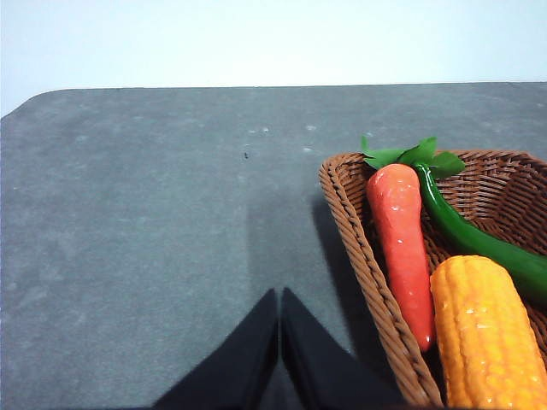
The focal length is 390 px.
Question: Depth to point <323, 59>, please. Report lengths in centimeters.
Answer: approximately 70.7 cm

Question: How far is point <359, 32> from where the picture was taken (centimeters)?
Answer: approximately 68.9 cm

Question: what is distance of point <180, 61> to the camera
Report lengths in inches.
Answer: approximately 26.8 in

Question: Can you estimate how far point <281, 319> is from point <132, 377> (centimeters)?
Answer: approximately 16.9 cm

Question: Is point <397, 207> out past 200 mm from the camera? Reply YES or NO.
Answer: YES

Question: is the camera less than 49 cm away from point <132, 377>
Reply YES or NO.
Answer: YES

